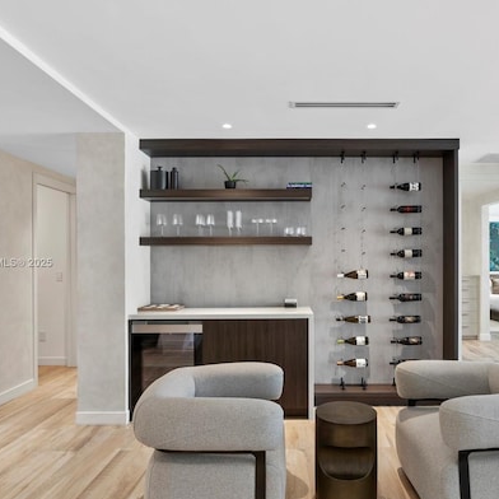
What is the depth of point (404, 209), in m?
4.32
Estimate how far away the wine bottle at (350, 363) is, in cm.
428.5
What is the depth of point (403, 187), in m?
4.33
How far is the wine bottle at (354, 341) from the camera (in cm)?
430.5
